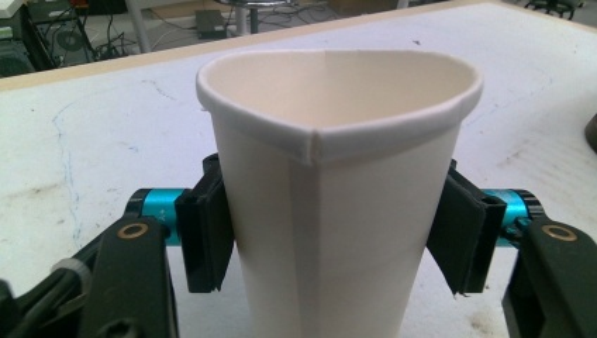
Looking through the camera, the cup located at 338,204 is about 5.9 centimetres away.
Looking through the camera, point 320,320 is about 7.8 centimetres away.
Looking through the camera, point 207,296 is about 12.7 centimetres away.
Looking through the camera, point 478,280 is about 7.8 centimetres away.
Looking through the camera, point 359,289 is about 7.4 centimetres away.
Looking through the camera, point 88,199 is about 16.1 centimetres away.
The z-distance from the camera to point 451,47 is 34.1 centimetres.
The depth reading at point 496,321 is 12.5 centimetres.
